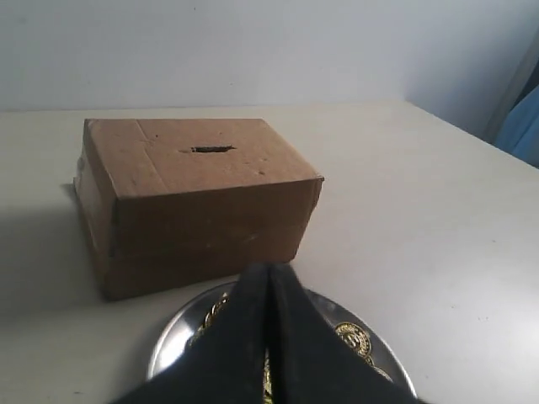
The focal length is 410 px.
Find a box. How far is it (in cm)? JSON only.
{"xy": [194, 202], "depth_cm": 32.8}
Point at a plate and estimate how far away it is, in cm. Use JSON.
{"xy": [173, 341], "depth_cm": 31.4}
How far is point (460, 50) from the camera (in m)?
1.085
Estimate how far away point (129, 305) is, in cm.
34.5
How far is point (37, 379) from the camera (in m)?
0.279
